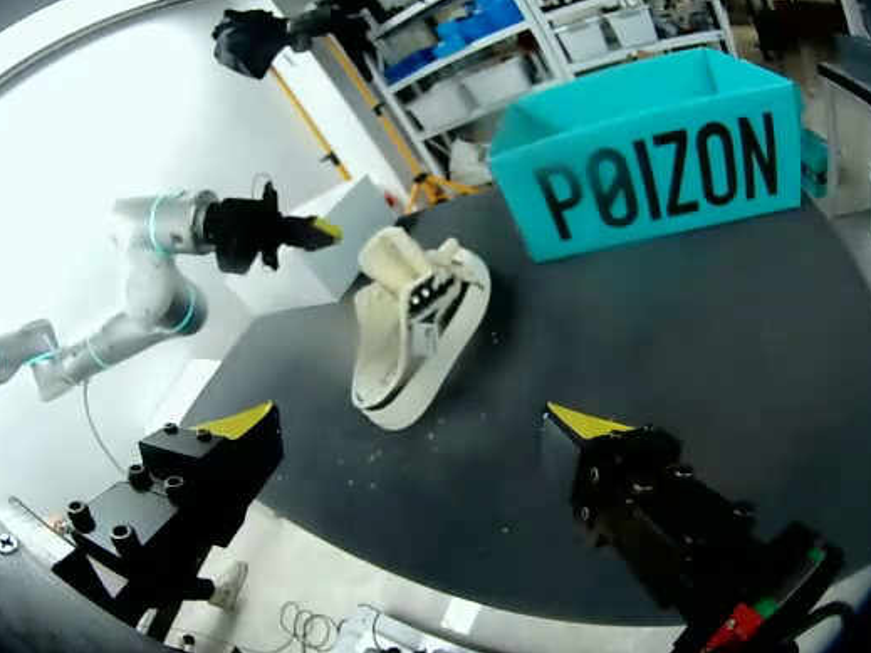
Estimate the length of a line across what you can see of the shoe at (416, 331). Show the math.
Real span ≈ 13.0 cm
Edge pixels: (358, 323), (470, 339)
Apparent span = √((470 - 358)² + (339 - 323)²) = 113 px
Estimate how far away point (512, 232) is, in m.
0.54
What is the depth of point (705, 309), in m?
0.25
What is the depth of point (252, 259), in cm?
42.5
